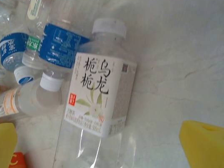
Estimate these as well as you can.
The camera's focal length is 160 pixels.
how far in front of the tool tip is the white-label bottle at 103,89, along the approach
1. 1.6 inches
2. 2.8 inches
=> 2. 2.8 inches
